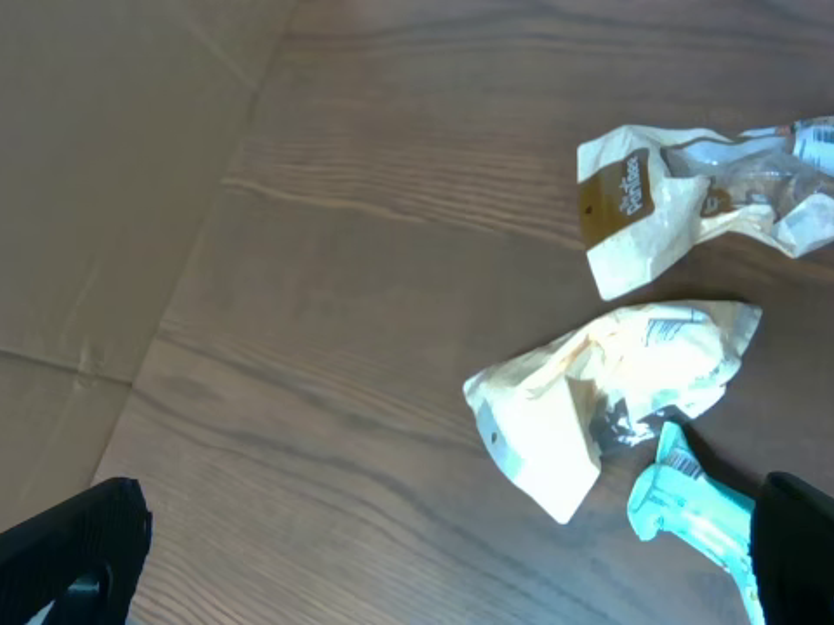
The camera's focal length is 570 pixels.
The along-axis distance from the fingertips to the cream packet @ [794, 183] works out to 30.1 centimetres.
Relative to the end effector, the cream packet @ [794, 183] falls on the right.
